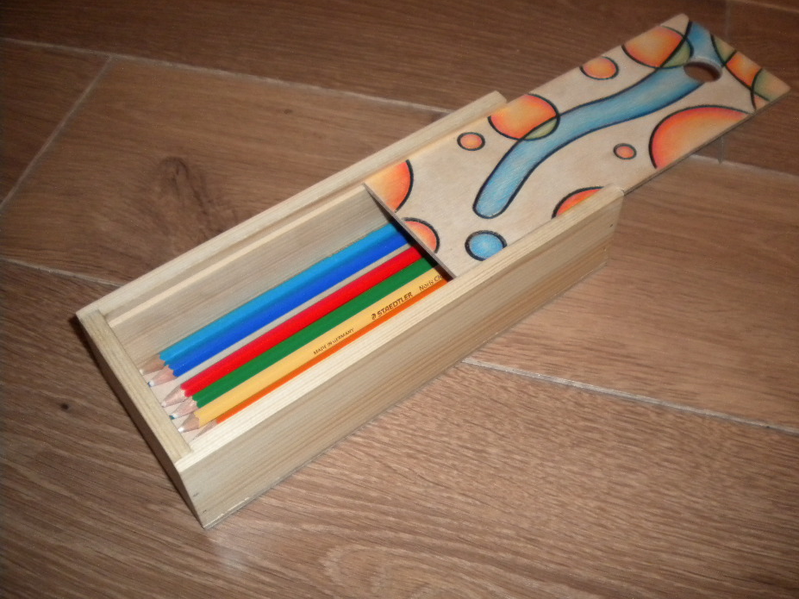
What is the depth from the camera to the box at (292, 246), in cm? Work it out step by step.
Opposite edges: (171, 483), (622, 194)
Actual span across the view ≈ 22.8 cm
Span in pixels = √((622 − 171)² + (483 − 194)²) = 536 px
Focal length ≈ 890 px
Distance from the camera = focal length × actual span / span in pixels = 890 × 22.8 / 536 = 37.9 cm
